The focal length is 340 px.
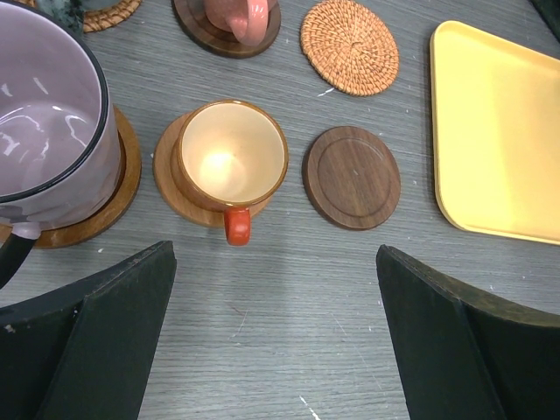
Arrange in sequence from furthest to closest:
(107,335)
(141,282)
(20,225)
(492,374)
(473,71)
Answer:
(473,71) → (20,225) → (141,282) → (107,335) → (492,374)

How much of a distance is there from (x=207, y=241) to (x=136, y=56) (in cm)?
14.7

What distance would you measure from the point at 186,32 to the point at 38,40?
13.3cm

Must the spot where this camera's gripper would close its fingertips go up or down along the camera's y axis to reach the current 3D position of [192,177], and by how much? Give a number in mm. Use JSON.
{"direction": "up", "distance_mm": 36}

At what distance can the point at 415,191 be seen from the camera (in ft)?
1.01

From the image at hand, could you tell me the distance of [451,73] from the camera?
0.35m

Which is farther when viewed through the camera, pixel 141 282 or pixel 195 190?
pixel 195 190

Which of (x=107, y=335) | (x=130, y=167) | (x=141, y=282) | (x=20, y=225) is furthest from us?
(x=130, y=167)

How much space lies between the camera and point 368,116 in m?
0.31

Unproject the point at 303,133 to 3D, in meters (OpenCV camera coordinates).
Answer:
(0.019, -0.064, 0.284)

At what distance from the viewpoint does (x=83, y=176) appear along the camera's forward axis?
5.87 inches

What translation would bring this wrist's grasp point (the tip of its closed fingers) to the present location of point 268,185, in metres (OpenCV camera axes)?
(-0.005, -0.032, 0.050)

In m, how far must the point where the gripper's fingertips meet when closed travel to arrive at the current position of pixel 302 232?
0.12

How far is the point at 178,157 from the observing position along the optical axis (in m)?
0.19

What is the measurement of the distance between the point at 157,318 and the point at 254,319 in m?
0.12

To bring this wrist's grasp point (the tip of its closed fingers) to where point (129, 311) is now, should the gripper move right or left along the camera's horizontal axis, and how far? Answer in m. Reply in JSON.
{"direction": "left", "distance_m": 0.043}

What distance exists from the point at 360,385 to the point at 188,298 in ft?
0.47

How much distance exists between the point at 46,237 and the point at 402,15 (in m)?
0.37

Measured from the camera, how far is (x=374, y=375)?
0.26 meters

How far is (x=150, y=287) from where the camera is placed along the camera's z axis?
4.73 inches

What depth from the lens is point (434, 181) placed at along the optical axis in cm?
31.9

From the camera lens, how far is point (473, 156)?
33.8 cm

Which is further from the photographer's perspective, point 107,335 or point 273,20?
point 273,20

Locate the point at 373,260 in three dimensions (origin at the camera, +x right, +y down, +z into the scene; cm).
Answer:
(7.6, 4.0, 28.1)

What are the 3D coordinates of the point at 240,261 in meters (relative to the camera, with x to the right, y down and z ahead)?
(-0.029, 0.036, 0.247)

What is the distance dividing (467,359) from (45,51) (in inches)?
8.07
